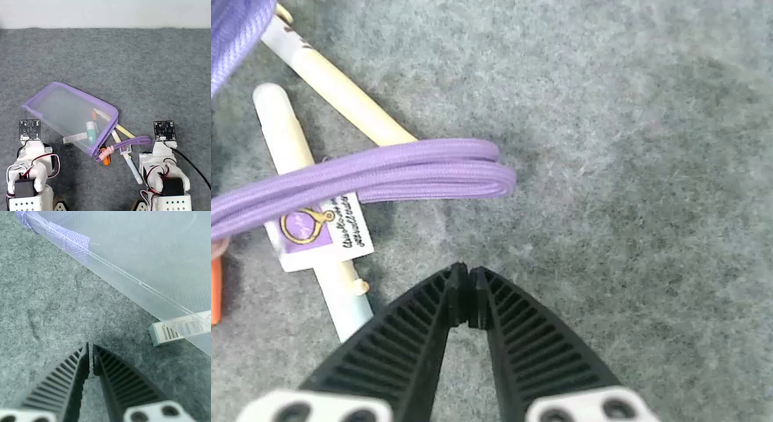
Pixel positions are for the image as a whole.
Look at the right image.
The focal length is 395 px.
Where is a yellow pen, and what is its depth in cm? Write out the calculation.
Location: (343, 92)
Edges: (323, 98), (345, 75)
Size in pixels = sqrt((345 - 323)**2 + (98 - 75)**2) = 32 px
True size ~ 1.2 cm
Distance from the camera = focal length * true size / size in pixels = 395 * 1.2 / 32 = 14.8 cm
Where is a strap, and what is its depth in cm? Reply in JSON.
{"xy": [369, 181], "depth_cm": 12.5}
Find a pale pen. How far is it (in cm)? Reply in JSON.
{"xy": [296, 150], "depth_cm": 14.6}
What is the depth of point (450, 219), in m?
0.143
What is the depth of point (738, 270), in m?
0.141
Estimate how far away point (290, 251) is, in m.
0.135
